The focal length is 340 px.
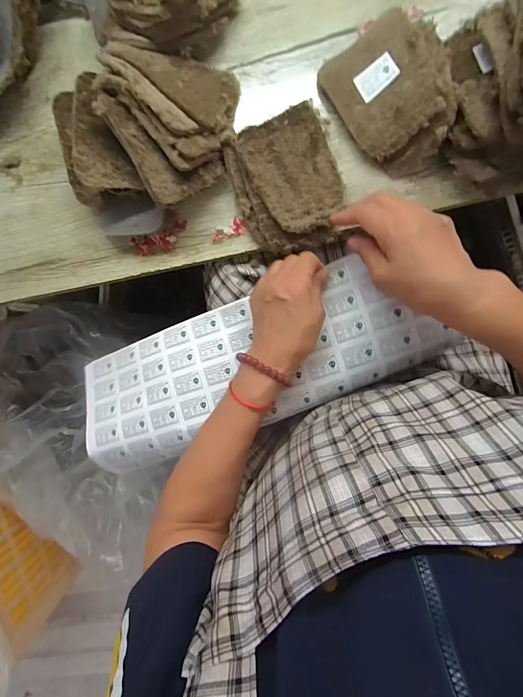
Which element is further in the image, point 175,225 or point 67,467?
point 67,467

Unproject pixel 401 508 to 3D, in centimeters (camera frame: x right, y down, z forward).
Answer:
(7.7, 8.8, 18.5)

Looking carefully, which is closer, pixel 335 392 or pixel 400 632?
pixel 400 632

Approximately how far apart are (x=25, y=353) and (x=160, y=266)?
0.451 metres

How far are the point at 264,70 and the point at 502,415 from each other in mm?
443

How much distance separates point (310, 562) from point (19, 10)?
23.32 inches

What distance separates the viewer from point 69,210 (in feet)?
1.392

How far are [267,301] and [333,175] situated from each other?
0.171m

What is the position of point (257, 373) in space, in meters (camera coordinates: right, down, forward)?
(-0.004, 0.024, 0.327)

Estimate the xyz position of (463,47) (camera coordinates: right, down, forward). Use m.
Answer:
(0.203, -0.303, 0.341)

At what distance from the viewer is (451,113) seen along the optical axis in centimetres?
34.2

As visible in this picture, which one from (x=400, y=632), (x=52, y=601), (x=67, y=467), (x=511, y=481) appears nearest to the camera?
(x=400, y=632)

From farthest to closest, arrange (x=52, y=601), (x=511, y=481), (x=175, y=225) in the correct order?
(x=52, y=601)
(x=175, y=225)
(x=511, y=481)

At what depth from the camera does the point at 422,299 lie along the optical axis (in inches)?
10.84

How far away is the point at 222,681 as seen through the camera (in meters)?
0.163

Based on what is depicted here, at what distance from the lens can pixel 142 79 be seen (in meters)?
0.332

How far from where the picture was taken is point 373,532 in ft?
0.578

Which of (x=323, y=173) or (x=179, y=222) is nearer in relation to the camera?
(x=323, y=173)

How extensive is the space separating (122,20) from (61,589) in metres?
1.188

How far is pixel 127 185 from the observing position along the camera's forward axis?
0.370m

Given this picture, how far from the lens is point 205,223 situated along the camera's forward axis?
1.357ft

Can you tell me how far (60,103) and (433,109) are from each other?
402 mm

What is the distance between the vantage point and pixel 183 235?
417mm
